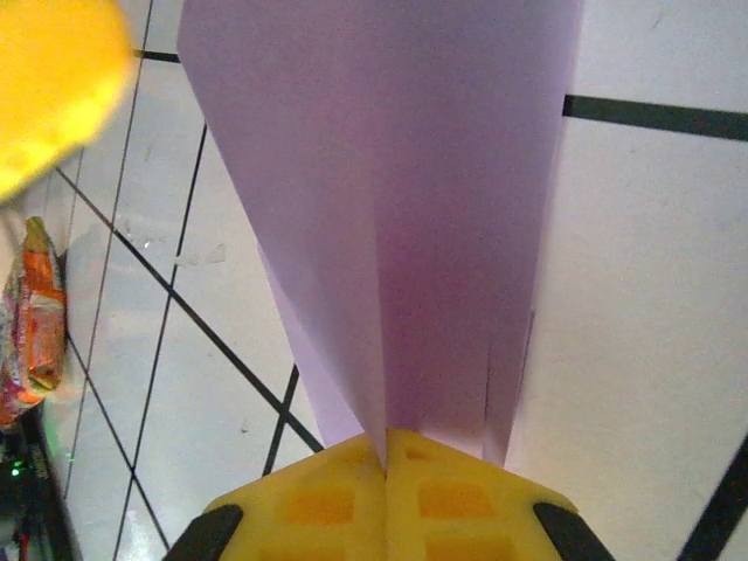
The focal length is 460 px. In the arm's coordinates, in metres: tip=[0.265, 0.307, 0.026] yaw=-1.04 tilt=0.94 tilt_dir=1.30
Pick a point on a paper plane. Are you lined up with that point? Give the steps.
Paper plane: pixel (386, 210)
Where the gripper would land if lowered straight down: (430, 444)
Gap right in the image ~ -0.008 m
Gap up in the image ~ 0.056 m
Image right, in the arm's axes = (cos(yaw), sin(yaw)) = (cos(-1.04), sin(-1.04)) = (0.506, -0.862)
Image up, in the arm's axes = (-sin(yaw), cos(yaw)) = (0.862, 0.506)
Move = gap right * image right + gap up * image up = -0.008 * (0.506, -0.862) + 0.056 * (0.862, 0.506) = (0.044, 0.035) m
Goal = tip + move = (0.265, 0.307) + (0.044, 0.035) = (0.309, 0.342) m
Distance to move = sqrt(0.044**2 + 0.035**2) = 0.056 m
Lined up (within 0.02 m)? 0.056 >= 0.02, so no
